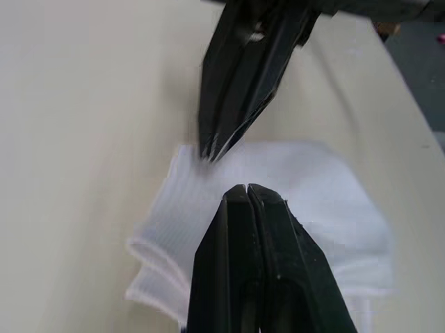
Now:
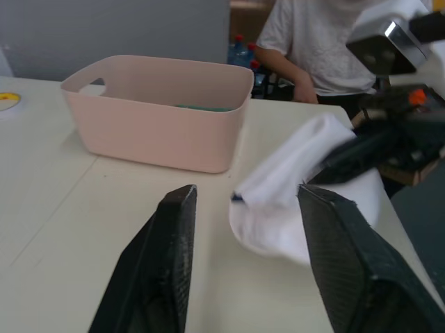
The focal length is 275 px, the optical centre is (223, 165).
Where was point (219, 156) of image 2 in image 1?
out of view
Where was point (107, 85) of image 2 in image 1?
out of view
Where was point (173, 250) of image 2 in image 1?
on the gripper
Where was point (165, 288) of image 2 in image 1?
on the gripper
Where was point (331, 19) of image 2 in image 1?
out of view
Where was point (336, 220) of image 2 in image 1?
on the gripper
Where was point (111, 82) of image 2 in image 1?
out of view
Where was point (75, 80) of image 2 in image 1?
out of view
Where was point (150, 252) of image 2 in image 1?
on the gripper
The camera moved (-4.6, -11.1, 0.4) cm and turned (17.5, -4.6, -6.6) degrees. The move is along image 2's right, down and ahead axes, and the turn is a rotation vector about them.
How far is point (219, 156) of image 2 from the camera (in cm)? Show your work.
Match in image 1: out of view, so can't triangulate
Depth ≈ 36.2 cm
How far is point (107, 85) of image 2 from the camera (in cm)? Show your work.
Match in image 1: out of view, so can't triangulate
Depth ≈ 44.5 cm
